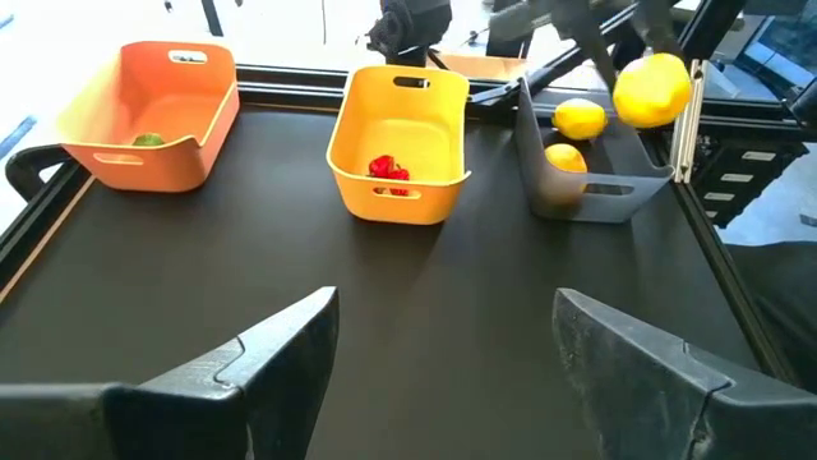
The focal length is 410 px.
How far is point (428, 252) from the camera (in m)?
0.432
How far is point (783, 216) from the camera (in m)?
1.584
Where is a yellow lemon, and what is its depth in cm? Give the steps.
Position in the image: (654, 84)
Edge pixels: (643, 58), (660, 124)
Apparent span = √((660 − 643)² + (124 − 58)²) = 68 px
True span ≈ 5.5 cm
Distance from the camera = focal length × true span ÷ apparent span = 410 × 5.5 ÷ 68 = 33.2 cm
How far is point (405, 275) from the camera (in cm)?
41.4
